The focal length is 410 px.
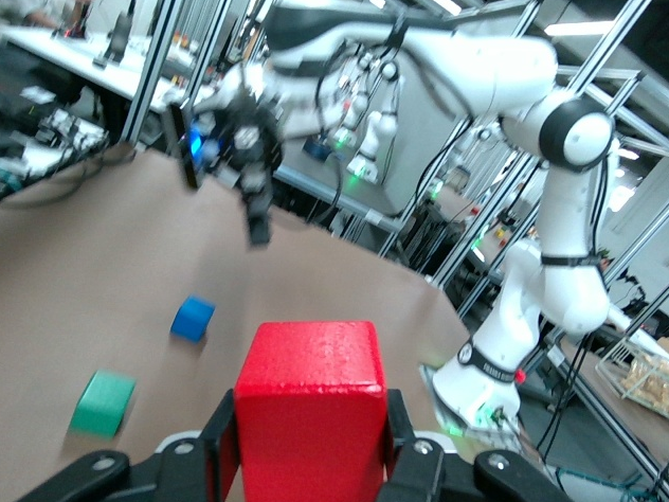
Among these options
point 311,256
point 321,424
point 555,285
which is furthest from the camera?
point 311,256

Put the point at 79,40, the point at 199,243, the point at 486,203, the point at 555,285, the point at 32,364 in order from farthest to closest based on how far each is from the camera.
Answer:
1. the point at 79,40
2. the point at 486,203
3. the point at 199,243
4. the point at 555,285
5. the point at 32,364

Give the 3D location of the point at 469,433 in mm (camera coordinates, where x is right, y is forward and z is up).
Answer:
(285, 855, -386)

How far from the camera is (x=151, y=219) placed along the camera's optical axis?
97.0 cm

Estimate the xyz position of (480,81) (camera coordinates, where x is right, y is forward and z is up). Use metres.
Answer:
(0.198, 0.556, 0.231)

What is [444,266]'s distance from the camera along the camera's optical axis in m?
1.664

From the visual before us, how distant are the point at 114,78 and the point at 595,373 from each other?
7.923 feet

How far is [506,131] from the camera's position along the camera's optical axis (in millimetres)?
678

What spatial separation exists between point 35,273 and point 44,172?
370 millimetres

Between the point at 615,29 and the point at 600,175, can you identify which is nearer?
the point at 600,175

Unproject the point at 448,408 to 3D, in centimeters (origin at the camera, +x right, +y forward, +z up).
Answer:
(25.2, 89.8, -34.9)

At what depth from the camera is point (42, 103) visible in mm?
1084

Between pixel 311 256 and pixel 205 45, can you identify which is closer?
pixel 311 256

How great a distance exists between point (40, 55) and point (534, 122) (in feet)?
6.363

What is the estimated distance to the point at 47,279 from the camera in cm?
65.3

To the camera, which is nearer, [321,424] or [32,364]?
[321,424]

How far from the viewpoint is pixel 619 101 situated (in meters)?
2.022

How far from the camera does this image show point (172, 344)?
66.6 centimetres

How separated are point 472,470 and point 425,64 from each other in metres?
0.540

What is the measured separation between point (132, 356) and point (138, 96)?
88.8cm

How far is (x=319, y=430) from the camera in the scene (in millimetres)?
134

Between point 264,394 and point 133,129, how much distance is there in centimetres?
131.0

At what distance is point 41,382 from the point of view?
50.6cm
